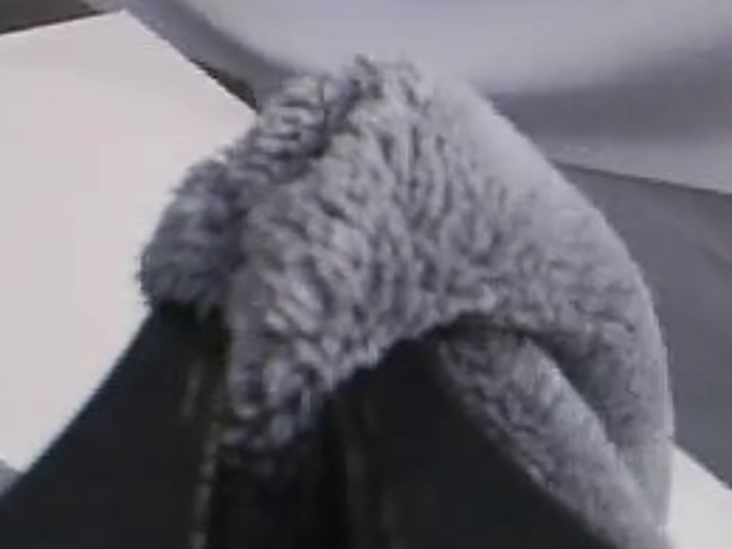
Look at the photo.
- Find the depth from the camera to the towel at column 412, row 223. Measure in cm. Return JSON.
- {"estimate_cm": 10.5}
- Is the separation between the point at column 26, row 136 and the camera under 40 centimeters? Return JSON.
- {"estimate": false}
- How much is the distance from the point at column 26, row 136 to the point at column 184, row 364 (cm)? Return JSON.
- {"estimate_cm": 92.2}
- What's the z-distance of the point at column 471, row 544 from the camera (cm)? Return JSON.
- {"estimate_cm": 7.9}
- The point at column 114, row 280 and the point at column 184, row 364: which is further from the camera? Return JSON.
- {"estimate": "point at column 114, row 280"}
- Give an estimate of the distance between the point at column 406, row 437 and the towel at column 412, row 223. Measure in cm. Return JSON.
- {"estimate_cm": 1.9}
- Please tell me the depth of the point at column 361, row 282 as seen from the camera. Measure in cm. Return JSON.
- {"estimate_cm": 10.2}
